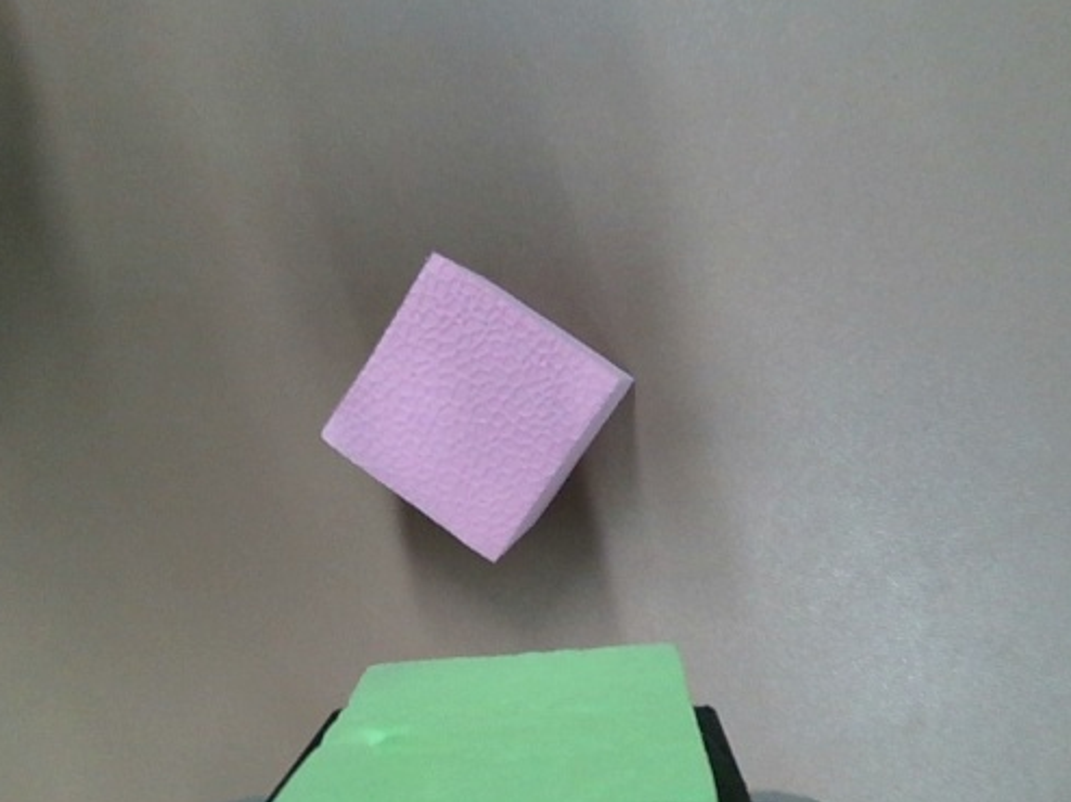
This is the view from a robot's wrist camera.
Input: The pink block near x=478, y=404 — how wide is it in reality?
[a] 10.5 centimetres
[b] 6.2 centimetres
Output: [b]
Input: Pick the nearer of the pink block near x=478, y=404 and the green block near x=499, y=779.
[a] the green block
[b] the pink block
Output: [a]
